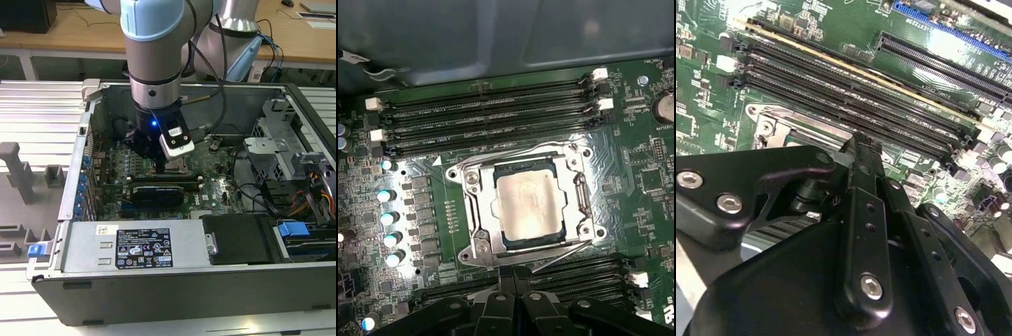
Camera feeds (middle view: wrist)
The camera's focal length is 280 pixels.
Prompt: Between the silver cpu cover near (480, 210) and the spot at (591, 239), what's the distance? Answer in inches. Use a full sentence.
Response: Between the silver cpu cover near (480, 210) and the spot at (591, 239), the distance is 3.1 inches.

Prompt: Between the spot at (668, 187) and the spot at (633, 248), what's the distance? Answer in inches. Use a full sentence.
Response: Between the spot at (668, 187) and the spot at (633, 248), the distance is 2.0 inches.

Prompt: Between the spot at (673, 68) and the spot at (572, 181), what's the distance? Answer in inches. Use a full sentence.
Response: Between the spot at (673, 68) and the spot at (572, 181), the distance is 4.6 inches.

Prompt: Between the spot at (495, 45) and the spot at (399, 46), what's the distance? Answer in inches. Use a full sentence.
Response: Between the spot at (495, 45) and the spot at (399, 46), the distance is 2.1 inches.

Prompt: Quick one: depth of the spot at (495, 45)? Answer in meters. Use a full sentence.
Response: The camera sees the spot at (495, 45) at a depth of 0.158 meters.

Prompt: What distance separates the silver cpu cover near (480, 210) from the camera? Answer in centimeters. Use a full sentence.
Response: Relative to the camera, the silver cpu cover near (480, 210) sits at a depth of 18.2 centimeters.

